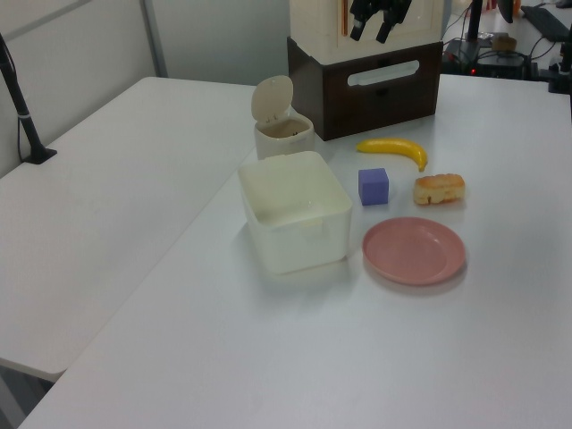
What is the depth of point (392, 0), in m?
1.07
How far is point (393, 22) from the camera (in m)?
1.12
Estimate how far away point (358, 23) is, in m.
1.07
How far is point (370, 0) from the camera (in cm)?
106.7
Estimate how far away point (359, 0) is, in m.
1.04
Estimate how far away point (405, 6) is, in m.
1.11
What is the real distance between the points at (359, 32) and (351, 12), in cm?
4.4
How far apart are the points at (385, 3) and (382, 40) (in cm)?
9.9
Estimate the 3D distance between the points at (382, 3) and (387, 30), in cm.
8.4
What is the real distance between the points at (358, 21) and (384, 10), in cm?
6.2
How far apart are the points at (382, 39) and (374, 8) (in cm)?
10.0
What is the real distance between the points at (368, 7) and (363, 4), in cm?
3.3
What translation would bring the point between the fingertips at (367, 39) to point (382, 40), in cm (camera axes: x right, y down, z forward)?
3.3, -0.5, 2.2
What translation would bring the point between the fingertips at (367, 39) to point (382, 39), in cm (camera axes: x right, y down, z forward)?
3.3, -0.7, 2.2
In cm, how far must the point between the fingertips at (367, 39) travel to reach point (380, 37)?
4.0
